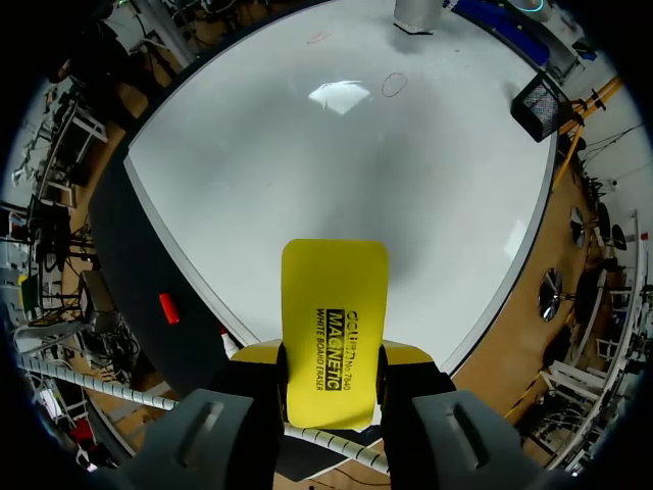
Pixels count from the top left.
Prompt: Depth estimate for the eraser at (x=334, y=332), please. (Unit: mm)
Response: 88 mm

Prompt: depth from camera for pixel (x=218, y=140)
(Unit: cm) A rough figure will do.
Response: 21 cm

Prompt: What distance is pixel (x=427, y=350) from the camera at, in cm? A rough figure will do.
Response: 18 cm

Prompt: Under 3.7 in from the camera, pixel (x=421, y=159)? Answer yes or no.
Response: no

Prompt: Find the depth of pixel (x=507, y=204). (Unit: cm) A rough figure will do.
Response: 19 cm

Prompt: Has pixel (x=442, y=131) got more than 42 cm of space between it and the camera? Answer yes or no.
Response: no

